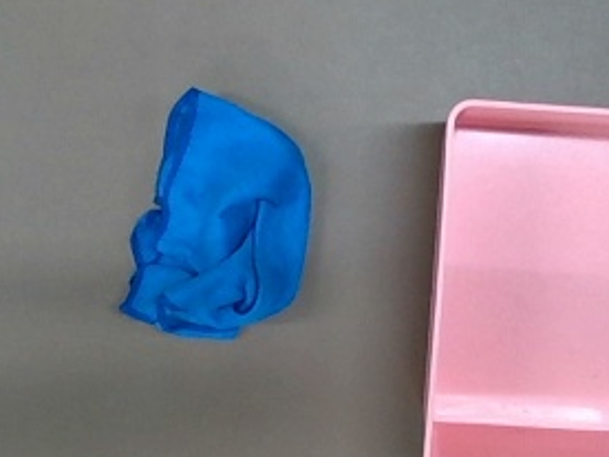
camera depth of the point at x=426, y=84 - 23.9 in
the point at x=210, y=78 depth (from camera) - 24.3 in
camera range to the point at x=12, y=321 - 25.3 in
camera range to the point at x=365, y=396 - 25.0 in
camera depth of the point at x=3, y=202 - 24.9 in
